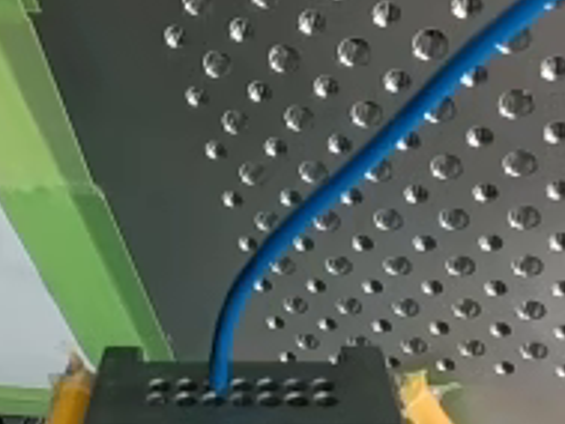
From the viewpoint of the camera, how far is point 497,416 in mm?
344

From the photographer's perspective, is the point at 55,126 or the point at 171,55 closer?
the point at 171,55

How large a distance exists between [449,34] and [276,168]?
7.1 cm

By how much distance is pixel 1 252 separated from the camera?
34.9cm

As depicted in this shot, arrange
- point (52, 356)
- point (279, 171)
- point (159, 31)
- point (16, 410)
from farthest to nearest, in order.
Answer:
point (16, 410) > point (52, 356) > point (279, 171) > point (159, 31)

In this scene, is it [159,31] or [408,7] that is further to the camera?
[159,31]

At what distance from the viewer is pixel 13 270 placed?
355 mm

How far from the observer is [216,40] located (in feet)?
0.85

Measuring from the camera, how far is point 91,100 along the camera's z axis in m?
0.28

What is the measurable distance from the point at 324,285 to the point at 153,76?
3.85 inches

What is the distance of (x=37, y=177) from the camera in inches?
12.36

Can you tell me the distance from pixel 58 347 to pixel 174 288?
0.274 feet

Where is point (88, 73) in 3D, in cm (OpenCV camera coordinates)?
(-6.0, -4.3, 27.8)

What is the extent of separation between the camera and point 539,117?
25.1 cm

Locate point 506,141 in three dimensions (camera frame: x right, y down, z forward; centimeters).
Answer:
(6.2, -1.9, 25.9)

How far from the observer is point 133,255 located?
0.33 meters

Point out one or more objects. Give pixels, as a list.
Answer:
- blue cable (411, 114)

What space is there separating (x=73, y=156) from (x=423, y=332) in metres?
0.14
